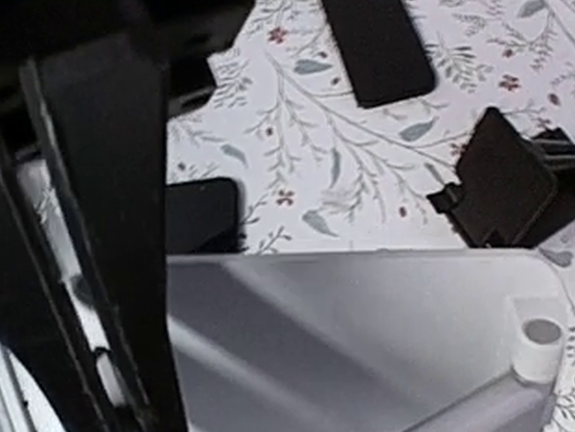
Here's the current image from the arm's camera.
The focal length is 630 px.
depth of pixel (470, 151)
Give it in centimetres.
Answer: 40.7 cm.
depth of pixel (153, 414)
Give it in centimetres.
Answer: 10.1 cm.
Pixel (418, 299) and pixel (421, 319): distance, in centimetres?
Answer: 0.6 cm.
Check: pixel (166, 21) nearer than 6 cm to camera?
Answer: No.
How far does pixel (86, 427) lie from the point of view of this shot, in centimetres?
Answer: 9.7 cm.
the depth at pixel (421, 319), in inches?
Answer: 5.8 in.
